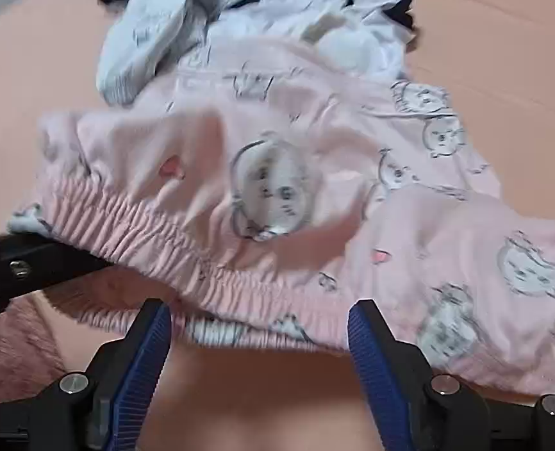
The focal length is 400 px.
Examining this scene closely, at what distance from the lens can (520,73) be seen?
0.306 meters

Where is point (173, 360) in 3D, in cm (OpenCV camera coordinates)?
(-6.3, 8.5, 23.0)

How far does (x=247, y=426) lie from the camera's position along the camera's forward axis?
20.3 cm

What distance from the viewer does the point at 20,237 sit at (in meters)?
0.123

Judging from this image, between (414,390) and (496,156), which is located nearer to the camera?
(414,390)

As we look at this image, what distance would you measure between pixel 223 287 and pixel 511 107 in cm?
28.7

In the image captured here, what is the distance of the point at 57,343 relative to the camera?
0.805 feet

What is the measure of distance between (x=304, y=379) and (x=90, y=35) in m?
0.514

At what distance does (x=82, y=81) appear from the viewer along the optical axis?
15.82 inches

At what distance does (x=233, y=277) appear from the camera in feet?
0.518

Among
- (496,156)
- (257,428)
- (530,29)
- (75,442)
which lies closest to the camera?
(75,442)

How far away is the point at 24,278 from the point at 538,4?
581mm

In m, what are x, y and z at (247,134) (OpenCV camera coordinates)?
(-0.012, -0.037, 0.158)

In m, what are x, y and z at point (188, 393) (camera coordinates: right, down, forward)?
(-0.052, 0.101, 0.218)

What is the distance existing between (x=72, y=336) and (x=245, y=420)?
13.8 centimetres

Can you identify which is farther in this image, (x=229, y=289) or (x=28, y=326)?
(x=28, y=326)

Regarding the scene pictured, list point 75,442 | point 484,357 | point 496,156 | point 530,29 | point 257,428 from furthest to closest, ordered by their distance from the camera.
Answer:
1. point 530,29
2. point 496,156
3. point 257,428
4. point 484,357
5. point 75,442

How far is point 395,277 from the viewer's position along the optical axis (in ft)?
0.540

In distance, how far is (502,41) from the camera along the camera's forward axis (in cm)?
33.4

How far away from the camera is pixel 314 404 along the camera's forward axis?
20.3cm

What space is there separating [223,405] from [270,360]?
0.126 ft

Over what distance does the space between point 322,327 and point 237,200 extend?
6.1 cm

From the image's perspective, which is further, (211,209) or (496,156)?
(496,156)
